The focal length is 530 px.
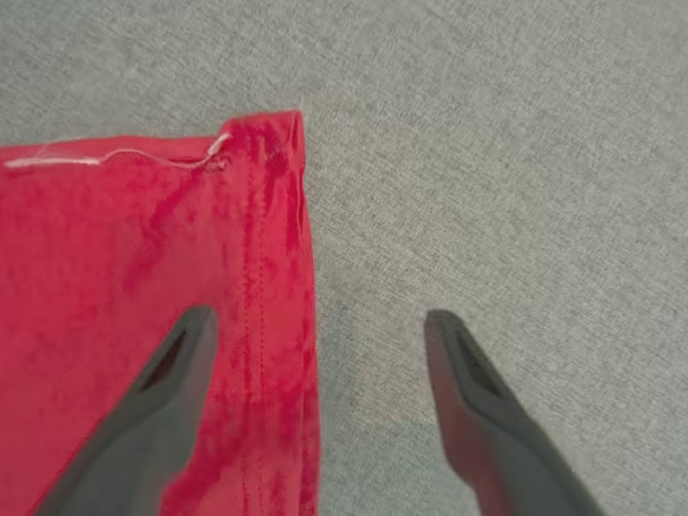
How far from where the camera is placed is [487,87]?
191 mm

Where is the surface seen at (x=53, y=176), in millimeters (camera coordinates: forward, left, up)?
(151, 88, 25)

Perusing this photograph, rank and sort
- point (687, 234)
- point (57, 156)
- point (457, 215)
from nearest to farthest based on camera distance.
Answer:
point (57, 156) → point (457, 215) → point (687, 234)

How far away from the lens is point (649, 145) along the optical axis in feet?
0.678

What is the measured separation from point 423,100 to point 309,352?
3.72 inches

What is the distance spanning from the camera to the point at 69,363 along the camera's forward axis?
0.151m

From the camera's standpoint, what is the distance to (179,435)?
0.079 metres

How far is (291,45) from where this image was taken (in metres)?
0.174

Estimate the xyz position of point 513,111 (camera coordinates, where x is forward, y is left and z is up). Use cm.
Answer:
(19.3, -5.9, 5.2)

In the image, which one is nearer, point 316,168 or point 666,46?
point 316,168

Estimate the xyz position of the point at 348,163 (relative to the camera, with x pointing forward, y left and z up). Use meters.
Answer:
(0.176, -0.001, 0.031)

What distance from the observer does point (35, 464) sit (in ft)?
0.485

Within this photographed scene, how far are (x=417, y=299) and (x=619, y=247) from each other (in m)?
0.080

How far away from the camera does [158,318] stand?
0.512 feet

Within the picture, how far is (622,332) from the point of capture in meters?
0.198

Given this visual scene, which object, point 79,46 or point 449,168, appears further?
point 449,168

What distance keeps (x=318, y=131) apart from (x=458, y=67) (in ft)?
0.185

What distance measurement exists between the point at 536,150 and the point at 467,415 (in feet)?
0.449

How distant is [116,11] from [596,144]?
6.80 inches

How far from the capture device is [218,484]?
0.159 meters

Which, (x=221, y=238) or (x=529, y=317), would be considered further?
(x=529, y=317)

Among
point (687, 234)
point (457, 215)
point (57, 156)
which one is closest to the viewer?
point (57, 156)
